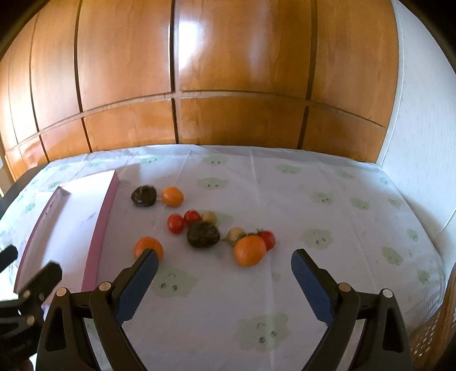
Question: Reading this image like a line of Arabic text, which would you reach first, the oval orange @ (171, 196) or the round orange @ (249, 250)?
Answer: the round orange

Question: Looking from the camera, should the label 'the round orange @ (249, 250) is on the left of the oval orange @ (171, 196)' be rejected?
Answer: yes

